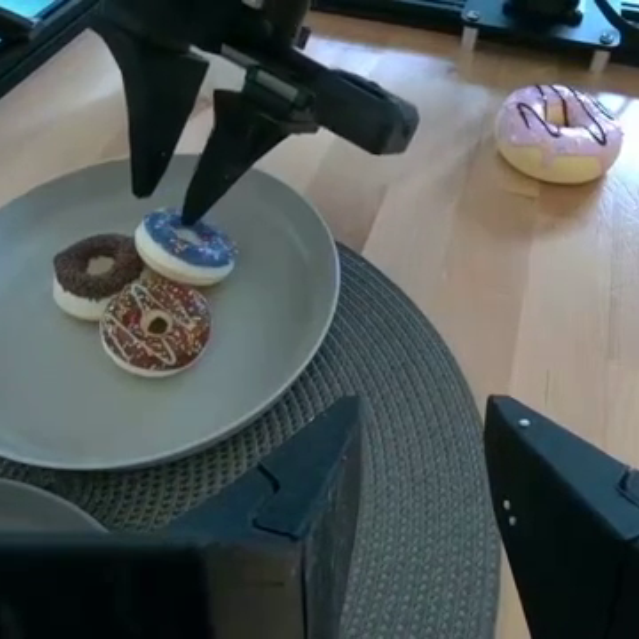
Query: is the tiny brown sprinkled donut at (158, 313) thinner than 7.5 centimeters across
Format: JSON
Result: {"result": true}
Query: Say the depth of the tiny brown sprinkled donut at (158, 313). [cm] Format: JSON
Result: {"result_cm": 26.6}
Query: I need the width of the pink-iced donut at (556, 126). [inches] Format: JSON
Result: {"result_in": 3.1}
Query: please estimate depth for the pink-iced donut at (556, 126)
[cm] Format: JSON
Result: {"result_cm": 36.7}
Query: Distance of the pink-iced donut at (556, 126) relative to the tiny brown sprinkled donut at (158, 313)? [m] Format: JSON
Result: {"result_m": 0.268}
